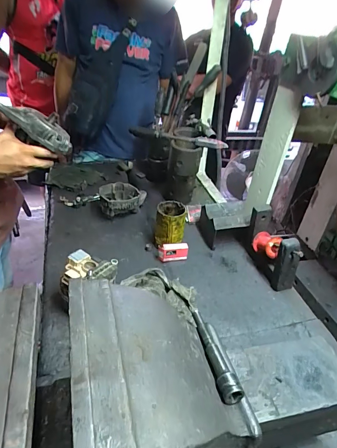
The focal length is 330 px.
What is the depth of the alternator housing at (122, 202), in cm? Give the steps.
Edges: (98, 195), (146, 195)
Physical size ≈ 14.7 cm
Apparent size = 146 − 98 = 48 px
Depth = focal length × physical size / apparent size = 330 × 14.7 / 48 = 101.1 cm
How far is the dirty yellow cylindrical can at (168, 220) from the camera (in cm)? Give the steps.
Edges: (172, 200), (167, 244)
Physical size ≈ 11.6 cm
Apparent size = √((172 − 167)² + (244 − 200)²) = 44 px
Depth = focal length × physical size / apparent size = 330 × 11.6 / 44 = 87.0 cm
